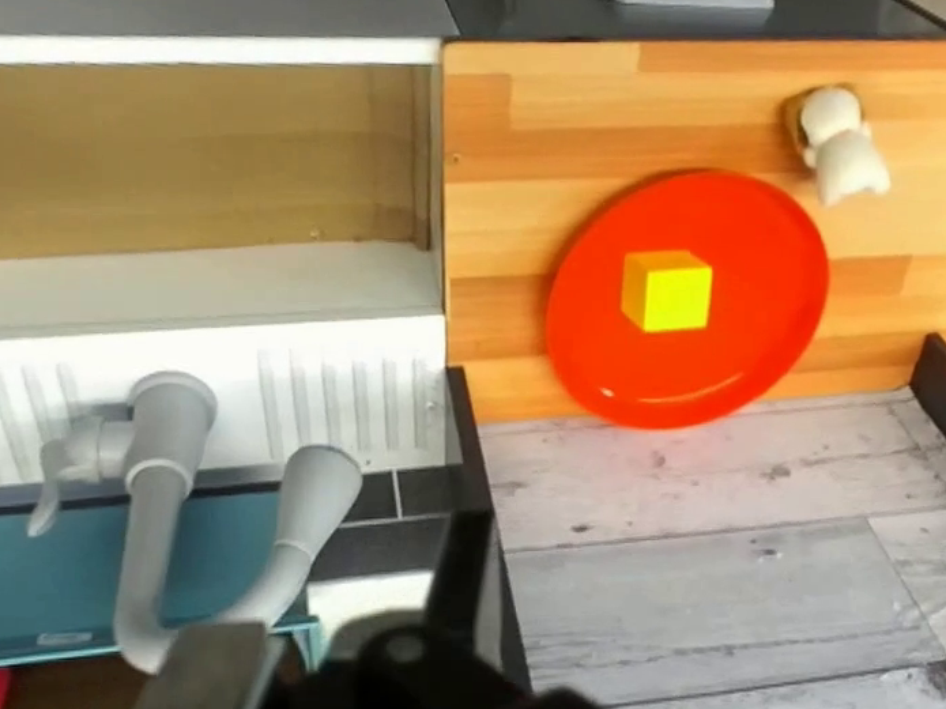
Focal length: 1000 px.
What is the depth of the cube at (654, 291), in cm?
63.2
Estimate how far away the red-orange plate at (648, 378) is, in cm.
64.7
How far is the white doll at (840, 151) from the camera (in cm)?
60.0
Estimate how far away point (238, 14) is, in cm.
58.8
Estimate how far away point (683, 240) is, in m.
0.620
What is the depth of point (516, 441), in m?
0.678
